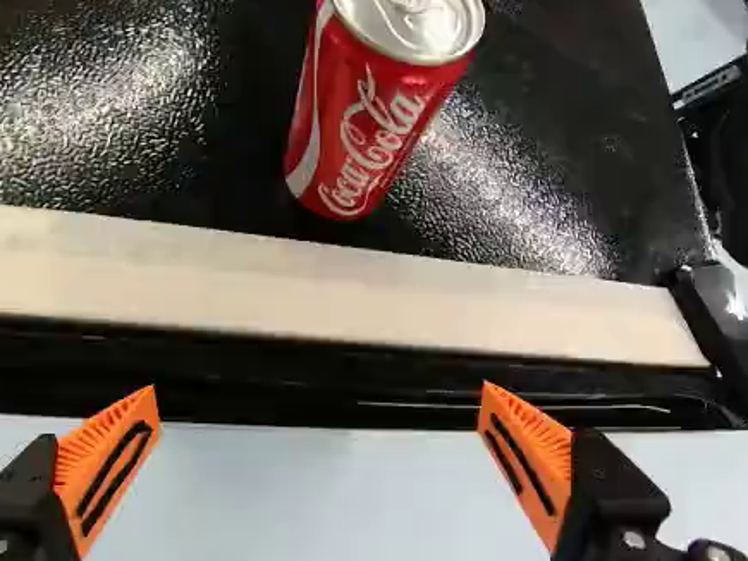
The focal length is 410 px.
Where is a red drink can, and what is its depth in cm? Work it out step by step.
Pixel: (375, 90)
Endpoints: (307, 50), (437, 111)
Apparent size = √((437 - 307)² + (111 - 50)²) = 144 px
Physical size ≈ 5.3 cm
Depth = focal length · physical size / apparent size = 410 · 5.3 / 144 = 15.1 cm
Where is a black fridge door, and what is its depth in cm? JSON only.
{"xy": [270, 379], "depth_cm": 18.8}
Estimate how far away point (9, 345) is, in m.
0.167
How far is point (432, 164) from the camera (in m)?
0.247
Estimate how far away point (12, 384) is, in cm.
16.7
